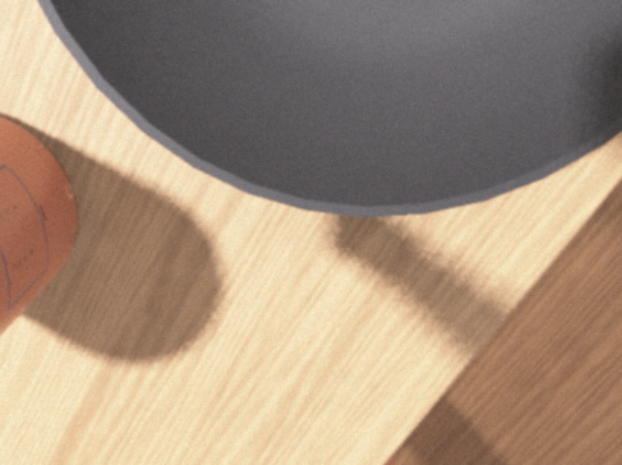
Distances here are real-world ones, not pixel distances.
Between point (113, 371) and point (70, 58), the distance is 4.5 inches.
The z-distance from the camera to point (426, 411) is 9.7 inches.
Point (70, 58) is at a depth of 7.9 inches.
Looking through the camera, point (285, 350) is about 9.3 inches away.
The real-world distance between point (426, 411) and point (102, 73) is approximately 6.6 inches.
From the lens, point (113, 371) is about 9.5 inches away.
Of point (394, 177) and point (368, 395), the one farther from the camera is point (368, 395).
